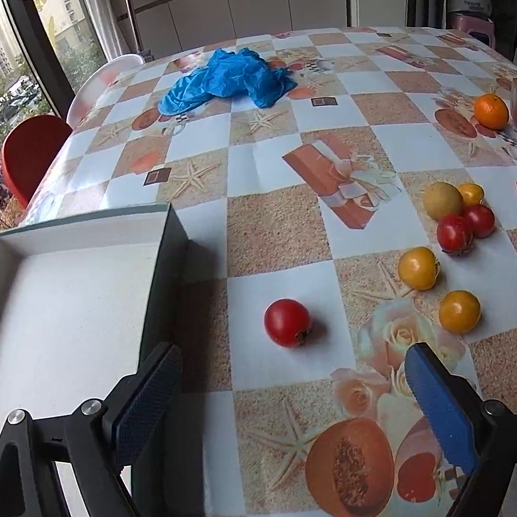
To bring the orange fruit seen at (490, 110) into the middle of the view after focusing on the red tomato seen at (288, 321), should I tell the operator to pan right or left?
right
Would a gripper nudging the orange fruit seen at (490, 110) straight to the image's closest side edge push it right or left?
right
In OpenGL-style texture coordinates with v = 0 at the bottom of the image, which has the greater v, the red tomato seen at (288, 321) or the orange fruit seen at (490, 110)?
the orange fruit
